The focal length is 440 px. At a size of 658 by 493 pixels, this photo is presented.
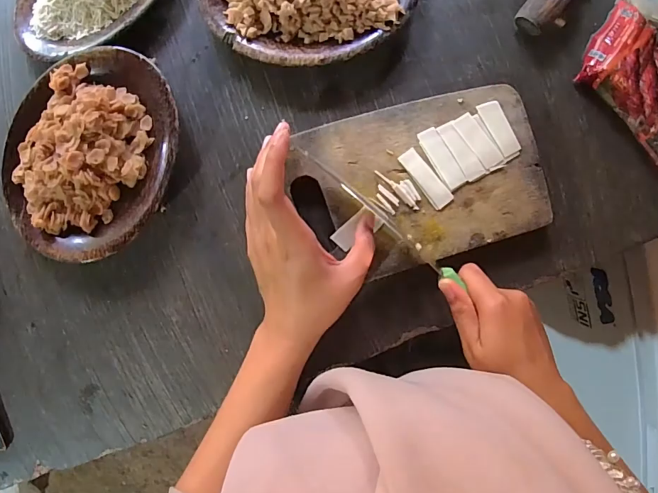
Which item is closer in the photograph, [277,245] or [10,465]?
[277,245]

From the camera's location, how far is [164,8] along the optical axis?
34.0 cm

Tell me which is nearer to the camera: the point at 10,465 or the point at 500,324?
the point at 500,324

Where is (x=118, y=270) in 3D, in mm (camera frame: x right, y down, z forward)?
(-190, 15, 361)

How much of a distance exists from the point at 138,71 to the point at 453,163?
0.276 metres

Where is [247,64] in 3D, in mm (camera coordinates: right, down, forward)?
(-71, -161, 353)

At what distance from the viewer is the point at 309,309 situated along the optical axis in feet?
1.046

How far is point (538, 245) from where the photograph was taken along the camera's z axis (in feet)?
1.241

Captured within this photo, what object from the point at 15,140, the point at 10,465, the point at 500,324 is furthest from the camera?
the point at 10,465

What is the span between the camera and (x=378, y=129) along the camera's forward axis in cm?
34.4

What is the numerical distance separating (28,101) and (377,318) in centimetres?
38.9

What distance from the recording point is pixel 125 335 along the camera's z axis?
1.195 ft

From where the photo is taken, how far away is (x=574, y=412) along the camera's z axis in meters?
0.281

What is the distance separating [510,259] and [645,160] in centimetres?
19.6

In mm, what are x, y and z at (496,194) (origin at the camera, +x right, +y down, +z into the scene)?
(140, -48, 349)

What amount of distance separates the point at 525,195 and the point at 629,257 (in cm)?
29.1

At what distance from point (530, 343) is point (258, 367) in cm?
21.0

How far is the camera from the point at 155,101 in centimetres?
33.4

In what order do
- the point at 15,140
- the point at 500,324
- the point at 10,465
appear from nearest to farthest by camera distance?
the point at 500,324
the point at 15,140
the point at 10,465

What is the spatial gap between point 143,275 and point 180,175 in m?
0.093

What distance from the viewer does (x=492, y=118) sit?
1.128 feet

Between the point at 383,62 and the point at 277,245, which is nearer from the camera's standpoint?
the point at 277,245

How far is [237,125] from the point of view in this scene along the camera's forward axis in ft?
1.170
